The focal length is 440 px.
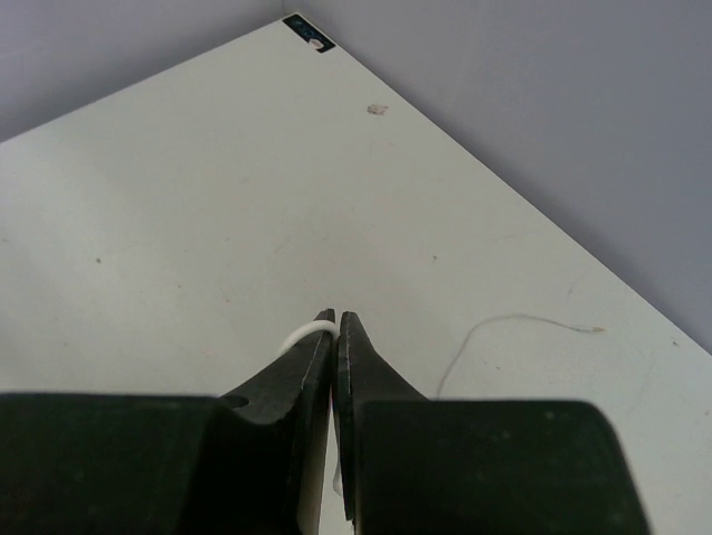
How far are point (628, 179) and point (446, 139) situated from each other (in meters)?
0.25

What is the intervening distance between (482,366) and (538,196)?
0.27m

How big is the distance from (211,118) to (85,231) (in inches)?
9.34

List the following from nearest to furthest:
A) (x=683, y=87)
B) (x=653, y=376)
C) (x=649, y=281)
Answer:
1. (x=683, y=87)
2. (x=653, y=376)
3. (x=649, y=281)

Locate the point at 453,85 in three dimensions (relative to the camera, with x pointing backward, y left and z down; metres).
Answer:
(-0.616, -0.137, -0.255)

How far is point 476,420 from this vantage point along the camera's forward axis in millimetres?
34

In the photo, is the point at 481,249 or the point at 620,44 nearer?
the point at 620,44

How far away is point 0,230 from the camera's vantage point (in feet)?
1.75

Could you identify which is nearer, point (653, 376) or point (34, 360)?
point (34, 360)

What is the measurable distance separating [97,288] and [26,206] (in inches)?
6.37

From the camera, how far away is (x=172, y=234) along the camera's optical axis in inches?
21.47

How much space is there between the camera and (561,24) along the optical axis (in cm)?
45.5

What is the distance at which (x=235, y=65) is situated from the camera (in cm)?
70.0

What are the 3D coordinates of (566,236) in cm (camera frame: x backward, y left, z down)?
(-58.2, -28.1, -4.1)

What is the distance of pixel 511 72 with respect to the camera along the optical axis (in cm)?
53.2

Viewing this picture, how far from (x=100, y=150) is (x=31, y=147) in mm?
91

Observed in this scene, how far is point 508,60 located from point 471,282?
27.1 cm

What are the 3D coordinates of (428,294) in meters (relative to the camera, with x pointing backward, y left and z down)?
(-0.528, -0.088, 0.033)

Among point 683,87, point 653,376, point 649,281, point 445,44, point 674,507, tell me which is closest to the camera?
point 683,87

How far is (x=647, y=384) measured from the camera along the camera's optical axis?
1.613 ft

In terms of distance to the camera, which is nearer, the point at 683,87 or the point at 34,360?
the point at 683,87

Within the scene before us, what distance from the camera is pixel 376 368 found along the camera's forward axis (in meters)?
0.10

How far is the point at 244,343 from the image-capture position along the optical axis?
0.49 m
